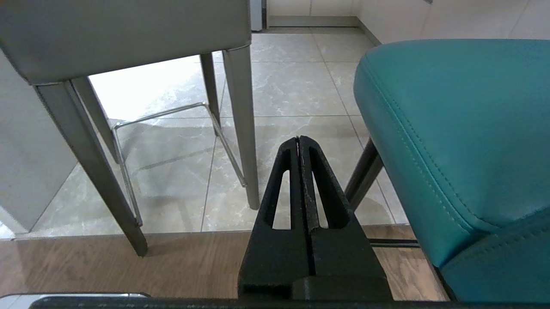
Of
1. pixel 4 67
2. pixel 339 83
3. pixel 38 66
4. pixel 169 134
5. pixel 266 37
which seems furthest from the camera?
pixel 266 37

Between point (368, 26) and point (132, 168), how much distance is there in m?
1.79

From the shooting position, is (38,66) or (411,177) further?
(38,66)

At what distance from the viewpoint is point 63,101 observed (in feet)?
1.52

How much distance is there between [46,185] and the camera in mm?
879

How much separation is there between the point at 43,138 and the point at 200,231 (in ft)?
1.94

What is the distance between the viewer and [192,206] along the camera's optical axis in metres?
0.91

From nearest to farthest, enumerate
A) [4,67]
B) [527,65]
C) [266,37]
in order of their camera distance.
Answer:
[527,65]
[4,67]
[266,37]

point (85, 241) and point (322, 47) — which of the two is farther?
point (322, 47)

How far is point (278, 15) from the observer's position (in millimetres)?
2108

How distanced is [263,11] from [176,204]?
1.65 meters

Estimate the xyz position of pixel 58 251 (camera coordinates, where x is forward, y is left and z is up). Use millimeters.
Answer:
(779, 623, -274)

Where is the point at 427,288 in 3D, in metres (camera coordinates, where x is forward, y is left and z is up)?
(0.723, -0.399, -0.352)

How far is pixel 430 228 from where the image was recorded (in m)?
0.18

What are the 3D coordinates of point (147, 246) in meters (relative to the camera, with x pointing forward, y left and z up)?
(0.795, 0.374, -0.265)

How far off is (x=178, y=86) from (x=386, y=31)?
1.28m

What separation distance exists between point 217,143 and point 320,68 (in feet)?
2.85

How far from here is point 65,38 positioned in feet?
1.32

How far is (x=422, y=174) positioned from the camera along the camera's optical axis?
202 mm

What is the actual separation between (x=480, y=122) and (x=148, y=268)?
2.665 ft

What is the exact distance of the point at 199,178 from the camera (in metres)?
1.00

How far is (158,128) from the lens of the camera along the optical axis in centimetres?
120.5

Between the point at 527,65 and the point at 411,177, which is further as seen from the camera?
the point at 527,65
